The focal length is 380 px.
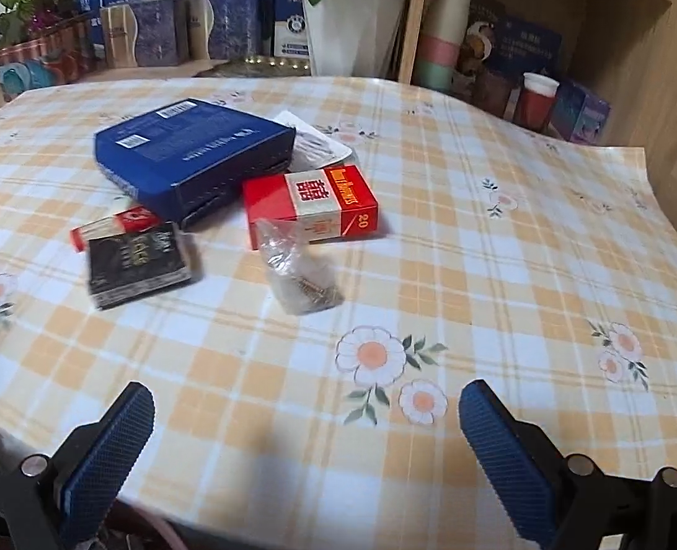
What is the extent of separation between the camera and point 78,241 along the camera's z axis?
219 mm

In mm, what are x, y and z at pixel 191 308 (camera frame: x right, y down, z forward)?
(-86, 20, 213)

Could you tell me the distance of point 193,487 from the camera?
14.2 centimetres

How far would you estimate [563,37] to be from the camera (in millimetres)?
649

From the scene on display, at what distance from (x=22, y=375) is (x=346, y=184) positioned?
25.0 centimetres

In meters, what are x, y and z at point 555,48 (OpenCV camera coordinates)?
(0.495, -0.500, 0.640)

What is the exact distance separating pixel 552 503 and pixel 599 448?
0.570 feet

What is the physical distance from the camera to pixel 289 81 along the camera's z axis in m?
0.534

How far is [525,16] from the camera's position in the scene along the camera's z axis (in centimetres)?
64.5

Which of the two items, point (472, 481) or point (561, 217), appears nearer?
point (472, 481)

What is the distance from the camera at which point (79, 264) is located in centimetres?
22.3

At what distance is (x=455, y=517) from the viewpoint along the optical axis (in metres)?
0.146

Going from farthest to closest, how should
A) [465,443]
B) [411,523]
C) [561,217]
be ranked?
1. [561,217]
2. [465,443]
3. [411,523]

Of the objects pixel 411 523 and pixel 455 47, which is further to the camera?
pixel 455 47

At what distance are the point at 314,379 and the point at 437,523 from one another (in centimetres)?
9.6

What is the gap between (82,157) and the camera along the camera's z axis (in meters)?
0.329

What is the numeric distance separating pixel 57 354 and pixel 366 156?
1.056 ft

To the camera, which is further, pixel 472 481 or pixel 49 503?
pixel 472 481

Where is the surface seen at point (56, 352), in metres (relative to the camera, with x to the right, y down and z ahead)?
(-0.162, 0.045, 0.174)

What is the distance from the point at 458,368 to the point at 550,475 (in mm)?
145

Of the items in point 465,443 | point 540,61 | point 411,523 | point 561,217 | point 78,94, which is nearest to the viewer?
point 411,523

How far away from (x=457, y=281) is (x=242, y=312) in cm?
14.6

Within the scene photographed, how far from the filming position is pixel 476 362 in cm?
21.1
